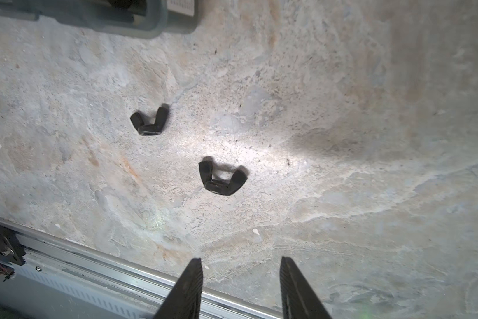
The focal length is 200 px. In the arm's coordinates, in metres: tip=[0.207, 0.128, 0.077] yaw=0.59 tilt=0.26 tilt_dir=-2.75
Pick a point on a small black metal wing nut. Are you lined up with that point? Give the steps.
Small black metal wing nut: at (224, 188)
Where the gripper would land: (266, 183)
Offset right in the image ≈ -0.034 m
Offset up in the image ≈ -0.007 m
Image right, in the arm's axes = (cos(yaw), sin(yaw)) = (cos(0.59), sin(0.59)) = (0.831, 0.556)
Image up, in the arm's axes = (-sin(yaw), cos(yaw)) = (-0.556, 0.831)
Move = offset right · image right + offset up · image up = -0.034 · (0.831, 0.556) + (-0.007) · (-0.556, 0.831) = (-0.024, -0.025) m
New position = tip + move = (0.207, 0.128) + (-0.024, -0.025) = (0.183, 0.103) m
Distance to move = √((-0.024)² + (-0.025)²) = 0.035 m
Lined up (within 0.02 m)? 0.035 ≥ 0.02, so no
